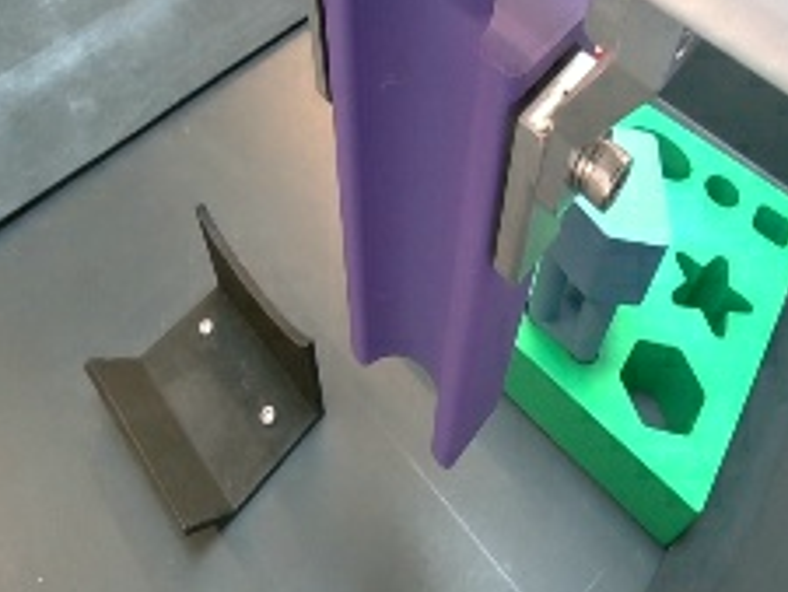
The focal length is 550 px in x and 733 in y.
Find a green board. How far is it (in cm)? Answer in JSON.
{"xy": [625, 401], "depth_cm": 34.0}
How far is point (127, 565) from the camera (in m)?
0.337
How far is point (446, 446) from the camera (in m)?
0.212
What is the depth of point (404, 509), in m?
0.357
